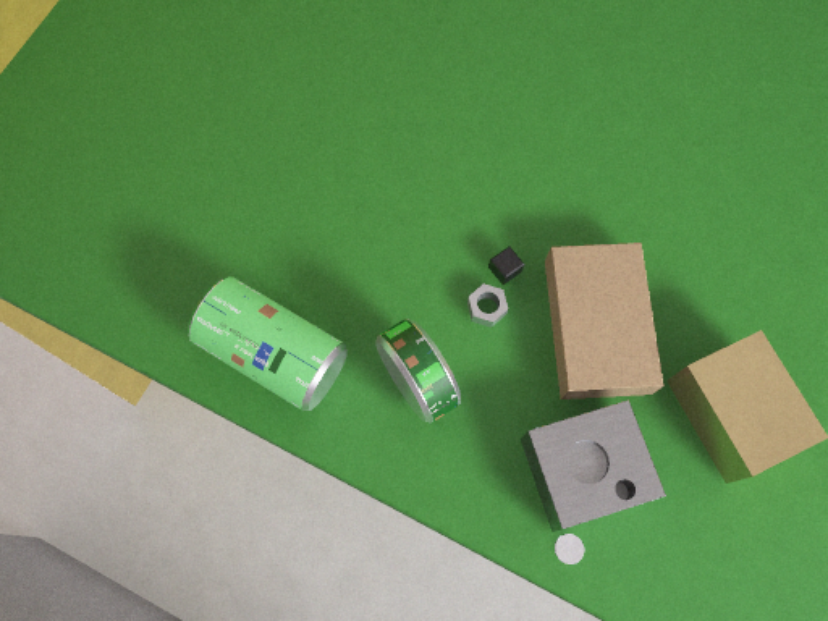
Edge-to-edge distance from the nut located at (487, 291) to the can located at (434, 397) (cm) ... 5
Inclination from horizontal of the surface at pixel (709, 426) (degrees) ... 90
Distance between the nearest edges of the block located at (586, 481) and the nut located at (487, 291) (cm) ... 10
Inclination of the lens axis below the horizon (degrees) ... 72
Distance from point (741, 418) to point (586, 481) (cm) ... 14
